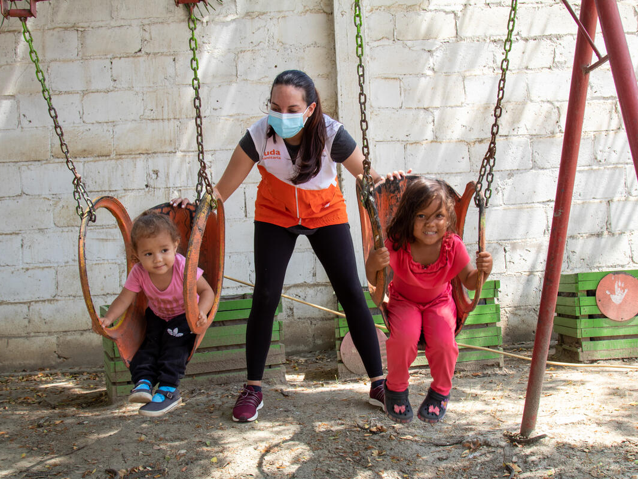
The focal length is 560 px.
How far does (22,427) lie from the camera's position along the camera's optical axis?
125 inches

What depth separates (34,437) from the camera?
9.89 feet

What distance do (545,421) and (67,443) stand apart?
2489 millimetres

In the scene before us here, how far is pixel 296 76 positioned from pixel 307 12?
2.23 m

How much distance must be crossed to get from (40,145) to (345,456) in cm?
345

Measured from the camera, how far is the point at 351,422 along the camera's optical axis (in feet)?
10.0

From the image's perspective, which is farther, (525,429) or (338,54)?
(338,54)

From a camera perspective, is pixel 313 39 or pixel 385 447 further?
pixel 313 39

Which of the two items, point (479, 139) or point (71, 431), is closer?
point (71, 431)

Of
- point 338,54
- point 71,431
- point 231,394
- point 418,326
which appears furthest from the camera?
point 338,54

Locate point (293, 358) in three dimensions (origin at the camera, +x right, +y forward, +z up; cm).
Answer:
(-20, 455, -96)

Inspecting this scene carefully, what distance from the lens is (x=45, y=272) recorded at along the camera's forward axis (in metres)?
4.46

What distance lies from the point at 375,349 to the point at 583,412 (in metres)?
1.23

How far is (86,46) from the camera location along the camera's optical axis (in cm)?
446

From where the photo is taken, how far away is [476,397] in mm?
3470

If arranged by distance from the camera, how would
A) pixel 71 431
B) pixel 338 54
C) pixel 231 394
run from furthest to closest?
1. pixel 338 54
2. pixel 231 394
3. pixel 71 431

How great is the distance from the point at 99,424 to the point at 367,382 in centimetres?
172

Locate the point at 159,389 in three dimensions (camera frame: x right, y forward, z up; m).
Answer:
(-0.74, 2.60, -0.69)

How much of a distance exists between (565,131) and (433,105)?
206 centimetres

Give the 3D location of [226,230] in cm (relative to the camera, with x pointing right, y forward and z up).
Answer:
(-74, 452, 7)

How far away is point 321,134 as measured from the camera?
2676 mm

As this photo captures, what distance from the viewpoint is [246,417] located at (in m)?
3.03

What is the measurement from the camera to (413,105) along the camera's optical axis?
15.0ft
